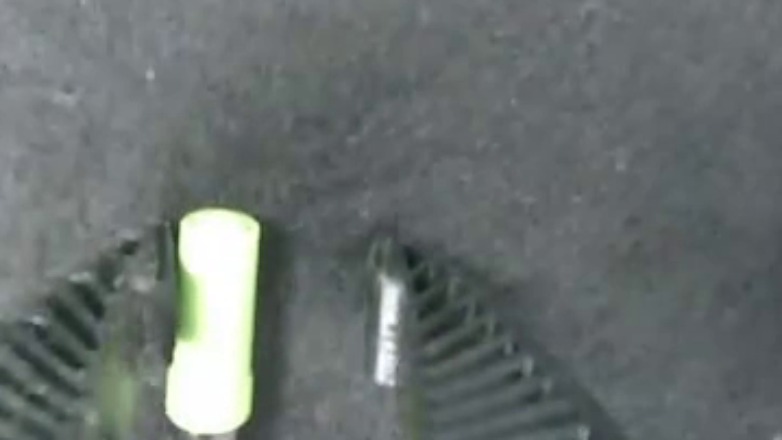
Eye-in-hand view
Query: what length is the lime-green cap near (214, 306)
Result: 2.7 centimeters
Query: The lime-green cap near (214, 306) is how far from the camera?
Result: 11.7 centimeters
